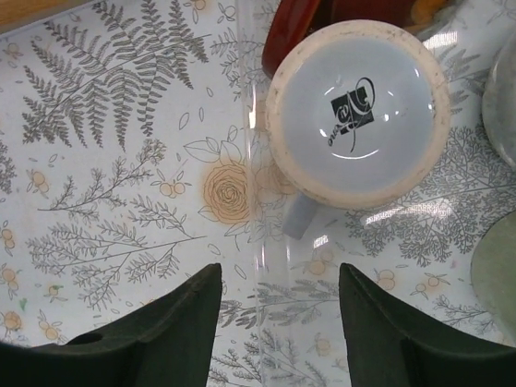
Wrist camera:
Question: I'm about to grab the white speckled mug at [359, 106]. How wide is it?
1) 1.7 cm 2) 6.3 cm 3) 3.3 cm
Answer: 2) 6.3 cm

